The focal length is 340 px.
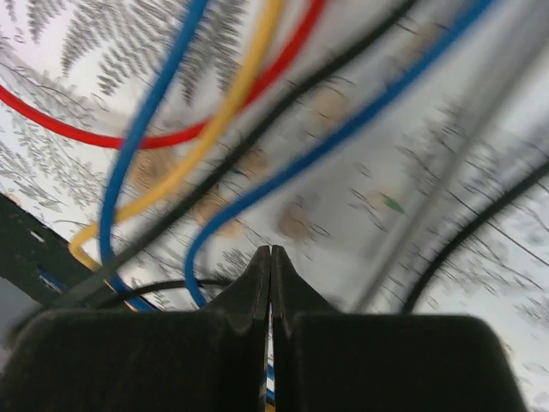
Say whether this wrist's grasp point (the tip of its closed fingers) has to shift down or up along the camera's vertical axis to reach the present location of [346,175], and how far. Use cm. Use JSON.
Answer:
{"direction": "up", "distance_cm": 3.3}

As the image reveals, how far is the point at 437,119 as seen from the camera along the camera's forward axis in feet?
0.362

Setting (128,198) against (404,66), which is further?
(128,198)

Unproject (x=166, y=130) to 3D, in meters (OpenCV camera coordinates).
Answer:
(-0.049, -0.036, 0.154)

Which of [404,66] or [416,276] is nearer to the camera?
[404,66]

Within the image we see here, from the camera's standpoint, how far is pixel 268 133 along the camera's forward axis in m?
0.136

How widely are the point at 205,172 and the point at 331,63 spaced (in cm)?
7.6

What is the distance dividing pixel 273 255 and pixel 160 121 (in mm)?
80

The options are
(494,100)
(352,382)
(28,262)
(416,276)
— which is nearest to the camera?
(352,382)

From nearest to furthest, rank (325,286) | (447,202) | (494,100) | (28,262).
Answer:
(494,100), (447,202), (325,286), (28,262)

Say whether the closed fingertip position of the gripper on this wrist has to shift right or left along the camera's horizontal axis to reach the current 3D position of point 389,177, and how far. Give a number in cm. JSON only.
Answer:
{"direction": "right", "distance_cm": 4.5}

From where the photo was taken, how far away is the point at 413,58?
0.103m

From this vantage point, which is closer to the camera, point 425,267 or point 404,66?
point 404,66

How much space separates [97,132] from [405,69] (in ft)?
0.481

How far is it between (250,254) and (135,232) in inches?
3.04

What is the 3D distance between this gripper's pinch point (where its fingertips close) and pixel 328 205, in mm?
33

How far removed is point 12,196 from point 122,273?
9.5cm

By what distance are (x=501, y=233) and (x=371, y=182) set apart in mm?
51

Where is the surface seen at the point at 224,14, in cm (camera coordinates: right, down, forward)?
(-1.8, -6.8, 11.7)

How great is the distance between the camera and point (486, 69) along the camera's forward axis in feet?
0.322

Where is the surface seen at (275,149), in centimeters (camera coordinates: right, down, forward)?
(0.0, -2.5, 13.8)

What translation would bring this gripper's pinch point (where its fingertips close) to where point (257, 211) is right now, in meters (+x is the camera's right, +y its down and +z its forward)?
(-0.007, -0.018, 0.011)

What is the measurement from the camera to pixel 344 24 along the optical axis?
0.345 ft

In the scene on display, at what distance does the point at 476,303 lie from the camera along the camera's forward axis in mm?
143

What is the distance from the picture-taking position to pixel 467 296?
143mm

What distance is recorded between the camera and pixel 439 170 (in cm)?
11.9

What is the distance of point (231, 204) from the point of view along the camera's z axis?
0.162m
